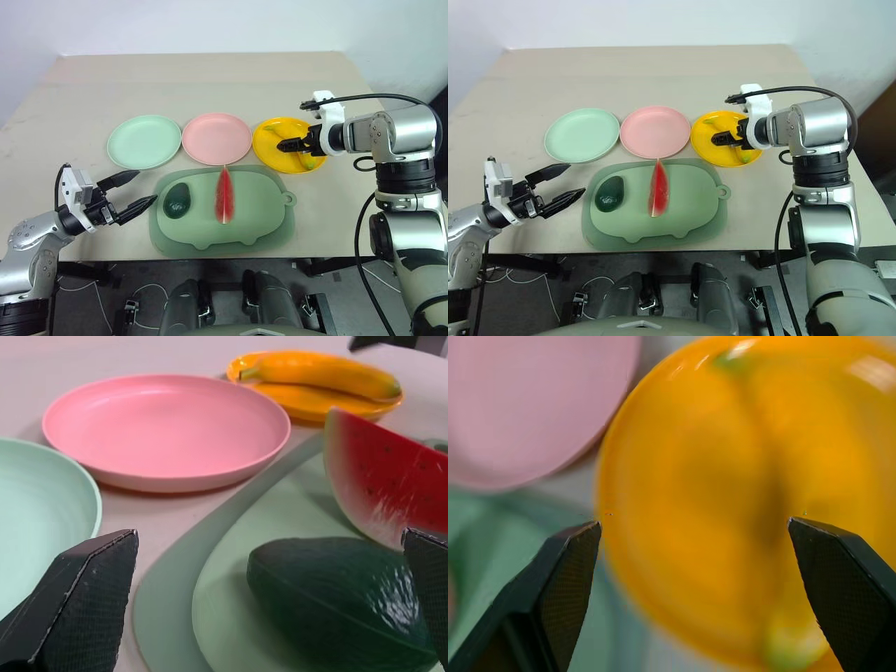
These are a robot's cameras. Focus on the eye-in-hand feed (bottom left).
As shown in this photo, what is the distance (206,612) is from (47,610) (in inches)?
4.79

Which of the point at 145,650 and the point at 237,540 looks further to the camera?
the point at 237,540

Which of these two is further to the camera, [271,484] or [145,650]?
[271,484]

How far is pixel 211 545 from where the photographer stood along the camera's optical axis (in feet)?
0.717

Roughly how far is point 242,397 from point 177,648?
266mm

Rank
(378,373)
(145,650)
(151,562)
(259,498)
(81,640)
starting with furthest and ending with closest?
1. (378,373)
2. (259,498)
3. (151,562)
4. (145,650)
5. (81,640)

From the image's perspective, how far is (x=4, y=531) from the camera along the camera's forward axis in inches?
8.61

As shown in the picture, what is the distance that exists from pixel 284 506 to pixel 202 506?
0.175 feet

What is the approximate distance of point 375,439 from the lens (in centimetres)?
22.8

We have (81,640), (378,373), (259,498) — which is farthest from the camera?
(378,373)

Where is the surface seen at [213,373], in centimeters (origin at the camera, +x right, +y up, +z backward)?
(-1.3, 16.1, -48.3)

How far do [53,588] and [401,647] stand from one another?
0.342 feet

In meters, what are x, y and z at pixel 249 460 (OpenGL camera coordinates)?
(0.020, 0.033, -0.297)

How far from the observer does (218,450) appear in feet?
1.022

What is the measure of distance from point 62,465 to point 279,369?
0.294m

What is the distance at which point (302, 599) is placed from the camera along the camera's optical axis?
0.138 meters

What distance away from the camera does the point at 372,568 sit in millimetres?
135

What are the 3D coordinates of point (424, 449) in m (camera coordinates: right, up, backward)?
(0.112, 0.030, -0.213)

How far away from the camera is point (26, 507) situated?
0.233 meters

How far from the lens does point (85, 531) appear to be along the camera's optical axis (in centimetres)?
20.8

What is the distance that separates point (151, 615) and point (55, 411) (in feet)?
0.685

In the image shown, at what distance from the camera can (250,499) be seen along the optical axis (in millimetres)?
261

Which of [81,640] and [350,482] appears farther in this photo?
[350,482]
